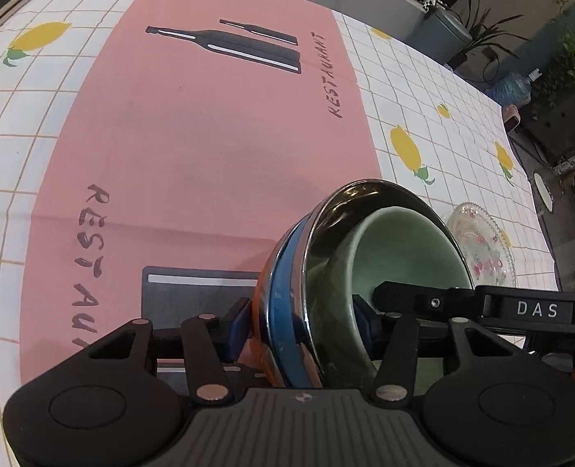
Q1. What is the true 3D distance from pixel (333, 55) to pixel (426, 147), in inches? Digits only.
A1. 6.9

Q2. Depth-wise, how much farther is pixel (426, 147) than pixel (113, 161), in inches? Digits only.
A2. 7.0

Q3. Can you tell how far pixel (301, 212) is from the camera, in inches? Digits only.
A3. 9.5

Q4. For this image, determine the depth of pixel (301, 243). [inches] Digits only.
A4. 4.4

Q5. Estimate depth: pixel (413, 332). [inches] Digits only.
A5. 3.4

